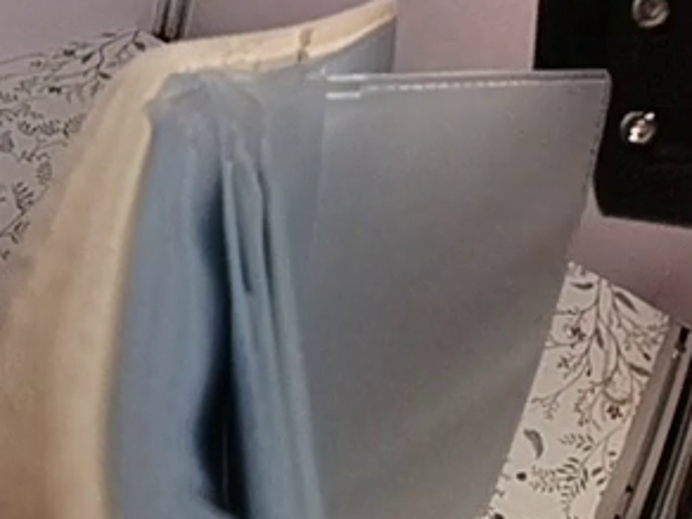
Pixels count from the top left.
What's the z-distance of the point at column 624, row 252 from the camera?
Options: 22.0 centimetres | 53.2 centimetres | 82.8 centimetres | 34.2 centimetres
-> 82.8 centimetres
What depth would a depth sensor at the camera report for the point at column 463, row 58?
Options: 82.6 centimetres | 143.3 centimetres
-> 82.6 centimetres
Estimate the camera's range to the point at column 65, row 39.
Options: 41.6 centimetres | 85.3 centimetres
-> 85.3 centimetres
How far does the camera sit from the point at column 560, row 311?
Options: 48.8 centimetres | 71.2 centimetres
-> 71.2 centimetres
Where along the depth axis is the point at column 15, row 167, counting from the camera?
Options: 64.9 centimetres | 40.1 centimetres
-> 64.9 centimetres
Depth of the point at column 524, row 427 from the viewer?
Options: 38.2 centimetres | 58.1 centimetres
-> 58.1 centimetres
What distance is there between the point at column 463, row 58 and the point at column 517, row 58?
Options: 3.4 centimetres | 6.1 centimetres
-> 6.1 centimetres
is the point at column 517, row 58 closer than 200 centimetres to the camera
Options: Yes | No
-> Yes
